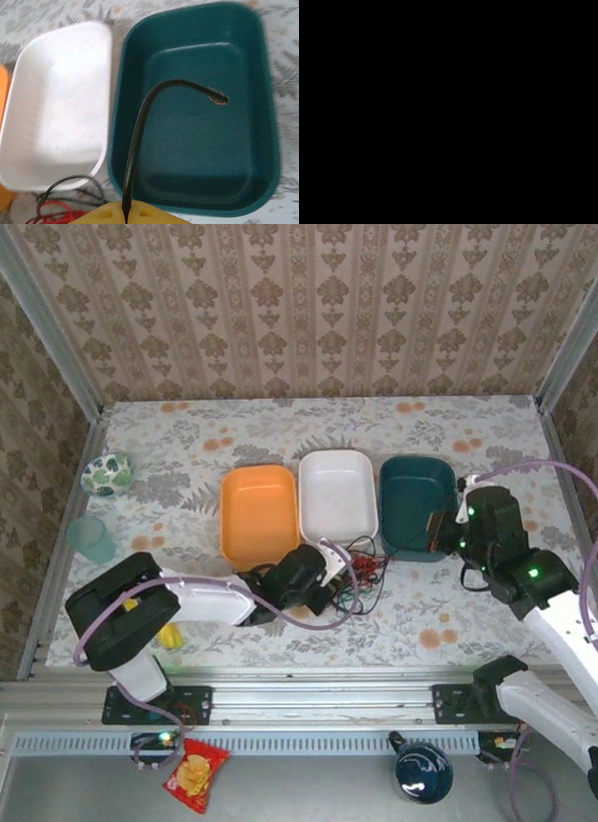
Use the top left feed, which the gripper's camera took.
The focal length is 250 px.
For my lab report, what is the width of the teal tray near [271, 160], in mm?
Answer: 163 mm
